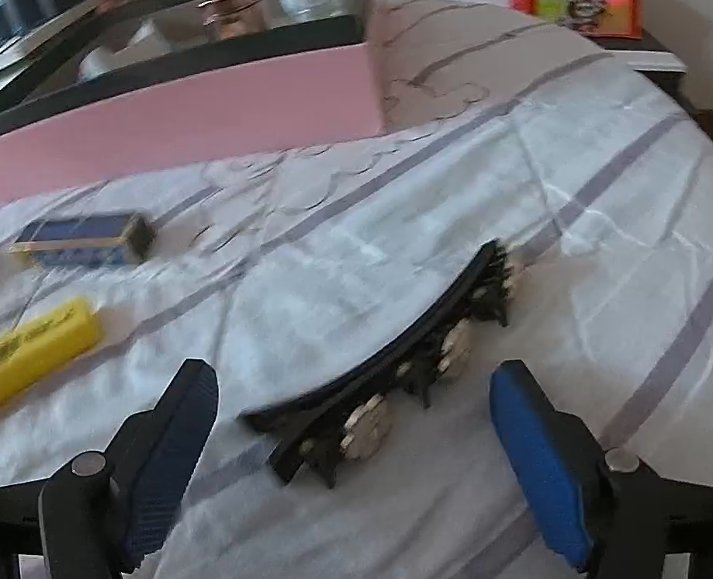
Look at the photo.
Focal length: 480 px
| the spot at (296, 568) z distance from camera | 3.7 inches. |
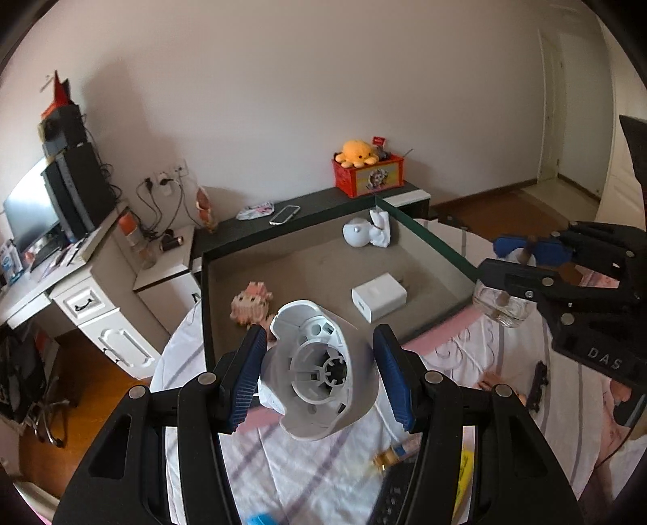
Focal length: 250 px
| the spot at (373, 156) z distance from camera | 43.8 inches. |
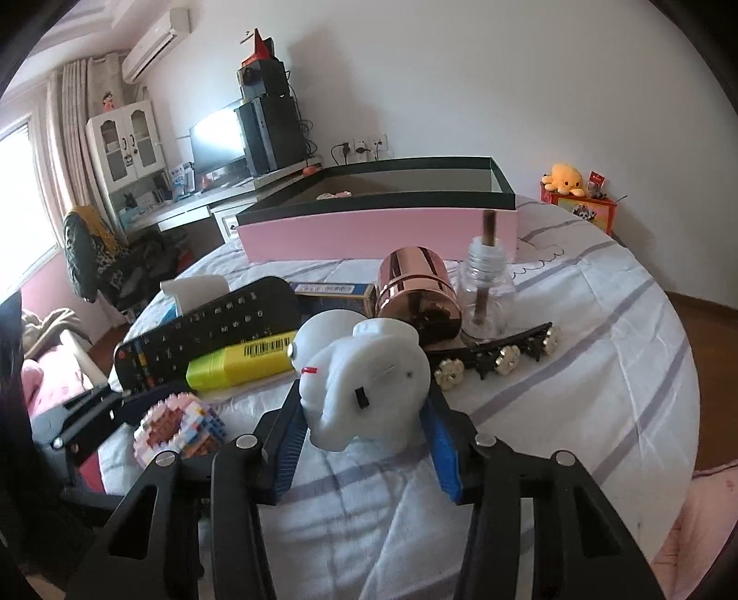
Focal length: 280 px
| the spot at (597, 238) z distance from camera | 8.6 inches. |
